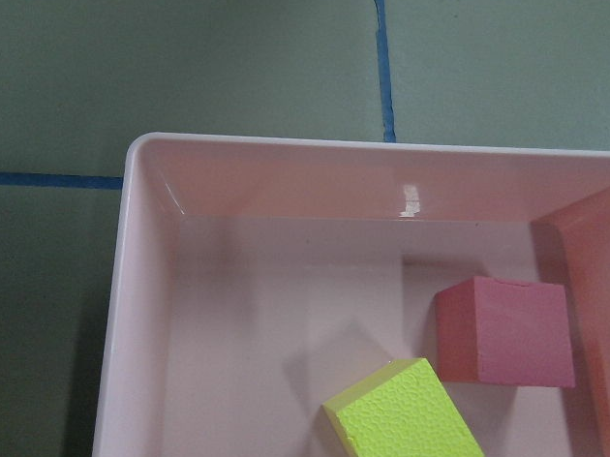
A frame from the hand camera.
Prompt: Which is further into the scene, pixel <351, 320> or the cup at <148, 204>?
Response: Not in the image.

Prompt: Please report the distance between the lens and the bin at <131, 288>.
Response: 235 mm.

